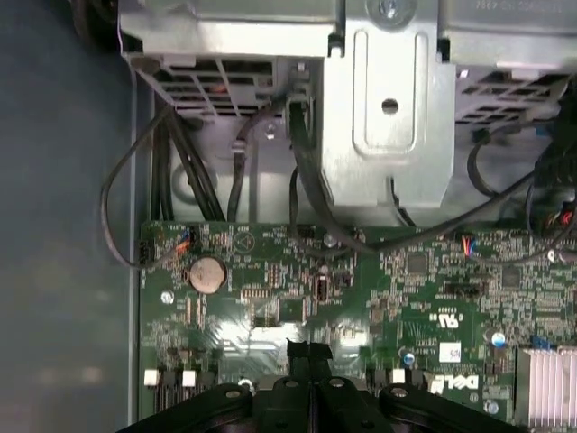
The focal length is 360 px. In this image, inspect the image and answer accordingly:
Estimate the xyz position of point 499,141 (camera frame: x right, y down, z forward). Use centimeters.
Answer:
(13.7, -5.2, 22.9)

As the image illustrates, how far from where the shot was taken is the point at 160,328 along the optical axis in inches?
8.28

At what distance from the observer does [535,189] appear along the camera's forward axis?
0.226 meters

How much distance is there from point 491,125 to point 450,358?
5.69 inches

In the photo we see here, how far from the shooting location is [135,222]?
20.4 cm

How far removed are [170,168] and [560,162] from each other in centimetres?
20.6

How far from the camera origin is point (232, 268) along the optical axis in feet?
0.692

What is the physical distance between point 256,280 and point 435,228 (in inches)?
4.26

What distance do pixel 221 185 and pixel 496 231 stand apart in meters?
0.171

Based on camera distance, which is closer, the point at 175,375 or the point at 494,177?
the point at 175,375

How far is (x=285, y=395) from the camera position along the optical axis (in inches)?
4.19

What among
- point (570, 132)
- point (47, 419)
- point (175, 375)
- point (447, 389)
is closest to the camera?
point (47, 419)

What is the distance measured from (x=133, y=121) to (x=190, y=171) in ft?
0.137

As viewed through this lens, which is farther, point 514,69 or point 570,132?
point 570,132

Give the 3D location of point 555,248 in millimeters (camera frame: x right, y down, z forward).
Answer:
(164, 16, 216)

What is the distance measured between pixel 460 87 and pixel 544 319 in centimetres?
15.6

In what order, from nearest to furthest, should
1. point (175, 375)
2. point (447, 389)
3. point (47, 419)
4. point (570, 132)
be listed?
point (47, 419)
point (570, 132)
point (175, 375)
point (447, 389)

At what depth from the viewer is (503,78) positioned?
0.476ft

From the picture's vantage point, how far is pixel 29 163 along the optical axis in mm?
119

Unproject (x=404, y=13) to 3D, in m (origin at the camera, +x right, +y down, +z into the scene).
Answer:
(0.042, -0.075, 0.127)

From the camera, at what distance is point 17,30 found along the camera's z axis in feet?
0.370

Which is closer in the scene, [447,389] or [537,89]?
[537,89]

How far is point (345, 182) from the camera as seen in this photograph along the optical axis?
12.8 cm
